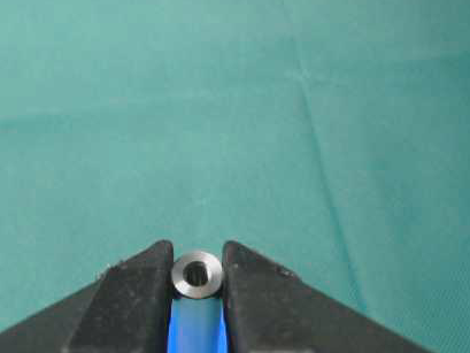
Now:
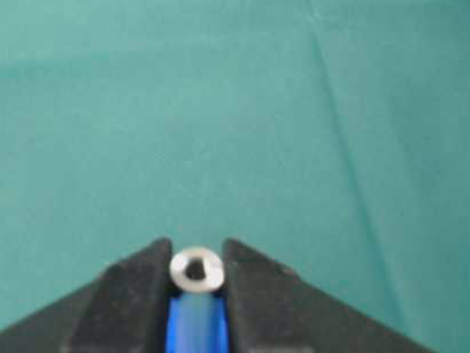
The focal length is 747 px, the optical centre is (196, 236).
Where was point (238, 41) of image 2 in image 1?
[233, 97]
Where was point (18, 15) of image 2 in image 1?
[34, 72]
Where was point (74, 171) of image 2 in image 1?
[83, 215]
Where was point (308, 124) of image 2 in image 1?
[296, 173]
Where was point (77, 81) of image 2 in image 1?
[86, 132]
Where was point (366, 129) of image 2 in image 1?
[348, 178]
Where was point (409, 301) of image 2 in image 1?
hidden
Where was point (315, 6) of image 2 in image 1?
[304, 65]
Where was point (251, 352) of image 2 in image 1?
on the gripper
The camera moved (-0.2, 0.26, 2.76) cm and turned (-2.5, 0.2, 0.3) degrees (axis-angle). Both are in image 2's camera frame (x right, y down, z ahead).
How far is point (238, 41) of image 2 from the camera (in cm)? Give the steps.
Same point in image 1: (233, 97)
Lens distortion: small
With the camera's turn undone = (233, 97) rotated by (2.5, -0.2, -0.3) degrees = (230, 63)
Shift in y = 63 - 41 = 22 px
Pixels from centre = 63 - 236 = -173 px
Depth = (focal length · move down - pixels from centre · move ahead) / shift = (747 · 0.26 - (-173) · 2.76) / 22 = (194.22 - (-477.48)) / 22 = 671.7 / 22 = 30.5 cm
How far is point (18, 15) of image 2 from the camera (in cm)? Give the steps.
Same point in image 1: (34, 72)
Lens distortion: small
With the camera's turn undone = (34, 72) rotated by (2.5, -0.2, -0.3) degrees = (29, 38)
Shift in y = 38 - 15 = 23 px
Pixels from centre = 38 - 236 = -198 px
Depth = (focal length · move down - pixels from centre · move ahead) / shift = (747 · 0.26 - (-198) · 2.76) / 23 = (194.22 - (-546.48)) / 23 = 740.7 / 23 = 32.2 cm
